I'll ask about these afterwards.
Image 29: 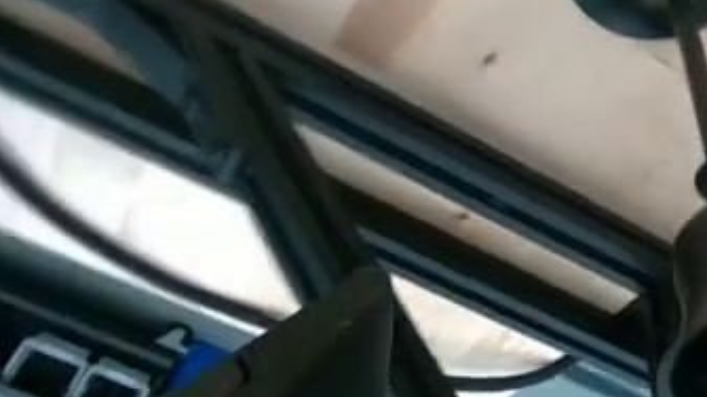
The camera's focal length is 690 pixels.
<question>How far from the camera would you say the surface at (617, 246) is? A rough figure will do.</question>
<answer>295 millimeters</answer>
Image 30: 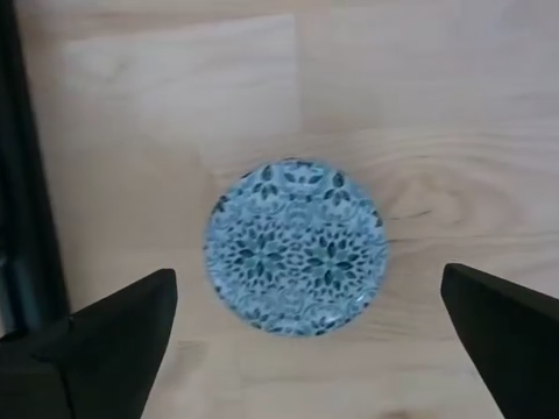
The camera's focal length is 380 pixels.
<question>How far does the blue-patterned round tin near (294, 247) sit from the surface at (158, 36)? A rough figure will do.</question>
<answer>108 millimeters</answer>
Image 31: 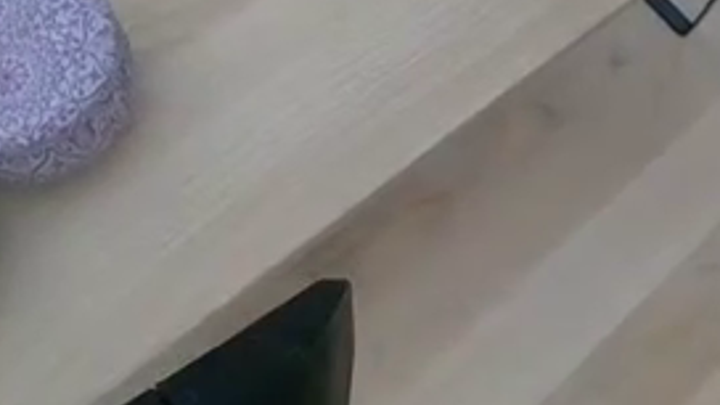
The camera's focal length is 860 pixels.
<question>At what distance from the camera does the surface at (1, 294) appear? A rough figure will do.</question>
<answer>260 millimeters</answer>
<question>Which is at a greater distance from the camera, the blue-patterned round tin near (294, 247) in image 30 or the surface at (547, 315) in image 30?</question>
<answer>The blue-patterned round tin near (294, 247) in image 30</answer>
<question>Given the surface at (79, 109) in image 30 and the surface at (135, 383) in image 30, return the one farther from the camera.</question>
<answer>The surface at (79, 109) in image 30</answer>
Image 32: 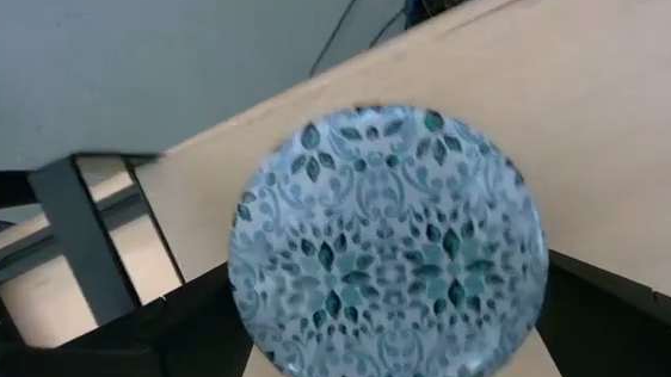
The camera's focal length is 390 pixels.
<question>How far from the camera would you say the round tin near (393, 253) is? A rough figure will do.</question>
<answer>76 millimeters</answer>
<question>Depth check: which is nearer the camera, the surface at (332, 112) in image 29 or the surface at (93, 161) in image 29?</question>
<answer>The surface at (332, 112) in image 29</answer>
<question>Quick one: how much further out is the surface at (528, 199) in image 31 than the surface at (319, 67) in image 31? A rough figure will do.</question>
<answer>141 millimeters</answer>
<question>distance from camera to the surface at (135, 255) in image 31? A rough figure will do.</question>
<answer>264 millimeters</answer>
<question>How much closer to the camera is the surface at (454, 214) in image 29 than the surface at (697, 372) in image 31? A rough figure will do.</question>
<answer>72 millimeters</answer>
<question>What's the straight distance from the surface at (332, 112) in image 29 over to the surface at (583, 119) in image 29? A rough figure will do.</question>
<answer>104 millimeters</answer>
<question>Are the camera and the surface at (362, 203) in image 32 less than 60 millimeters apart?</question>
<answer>Nope</answer>
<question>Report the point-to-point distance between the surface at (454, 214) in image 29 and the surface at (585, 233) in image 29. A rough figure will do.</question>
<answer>65 millimeters</answer>
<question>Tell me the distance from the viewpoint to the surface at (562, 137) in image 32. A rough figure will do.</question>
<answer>234 millimeters</answer>
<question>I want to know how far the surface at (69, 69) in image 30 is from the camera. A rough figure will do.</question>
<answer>167 millimeters</answer>
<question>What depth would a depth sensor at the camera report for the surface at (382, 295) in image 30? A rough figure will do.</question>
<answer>170 millimeters</answer>
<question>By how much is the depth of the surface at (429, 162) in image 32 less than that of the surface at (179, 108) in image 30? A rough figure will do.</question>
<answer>90 millimeters</answer>
